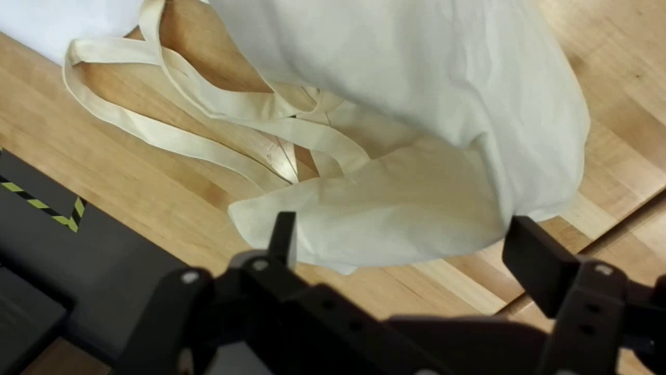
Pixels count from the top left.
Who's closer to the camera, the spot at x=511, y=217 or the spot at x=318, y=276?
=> spot at x=511, y=217
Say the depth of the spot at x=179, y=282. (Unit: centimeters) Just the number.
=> 10.1
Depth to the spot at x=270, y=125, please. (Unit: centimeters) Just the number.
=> 34.7
